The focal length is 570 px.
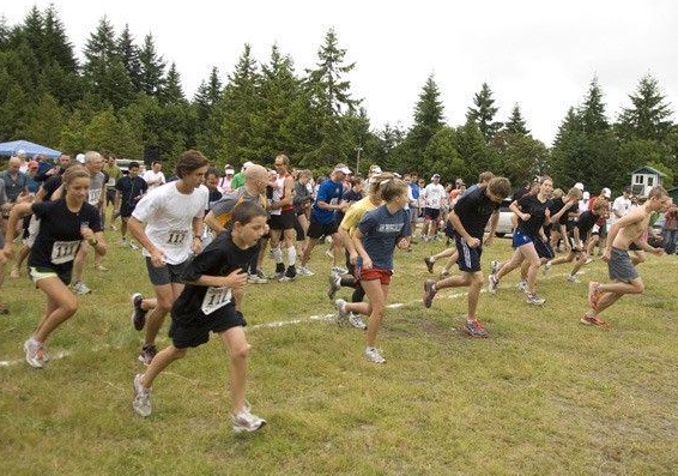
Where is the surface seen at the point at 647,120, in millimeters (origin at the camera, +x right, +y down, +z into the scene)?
(39888, -15183, 72894)

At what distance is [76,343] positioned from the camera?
18.7 feet

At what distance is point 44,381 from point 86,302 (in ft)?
9.99

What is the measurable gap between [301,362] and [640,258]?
6797 mm

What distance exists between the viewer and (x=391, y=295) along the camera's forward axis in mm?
9366

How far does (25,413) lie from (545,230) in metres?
10.3

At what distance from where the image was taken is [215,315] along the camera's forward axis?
3994 millimetres

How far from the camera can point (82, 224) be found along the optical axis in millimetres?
5272

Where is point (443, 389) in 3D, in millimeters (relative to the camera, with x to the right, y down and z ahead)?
(951, 1370, 5135)

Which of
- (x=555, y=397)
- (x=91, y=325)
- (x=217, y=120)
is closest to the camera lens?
(x=555, y=397)

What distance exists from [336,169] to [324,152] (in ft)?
130

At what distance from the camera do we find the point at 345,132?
50.5m

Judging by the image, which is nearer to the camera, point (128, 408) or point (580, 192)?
point (128, 408)

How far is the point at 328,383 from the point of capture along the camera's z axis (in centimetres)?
510

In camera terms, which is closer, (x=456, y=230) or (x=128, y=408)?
(x=128, y=408)

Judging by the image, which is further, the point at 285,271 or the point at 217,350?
the point at 285,271

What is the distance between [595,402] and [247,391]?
123 inches

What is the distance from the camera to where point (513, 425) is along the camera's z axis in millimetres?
4474

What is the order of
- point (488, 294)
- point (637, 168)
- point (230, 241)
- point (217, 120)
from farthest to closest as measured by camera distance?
point (217, 120)
point (637, 168)
point (488, 294)
point (230, 241)

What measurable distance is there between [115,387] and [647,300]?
9.45 m

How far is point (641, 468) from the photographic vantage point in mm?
3937

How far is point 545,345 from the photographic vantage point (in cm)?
692

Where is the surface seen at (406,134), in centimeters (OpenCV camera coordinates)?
(856, -1303, 7160)
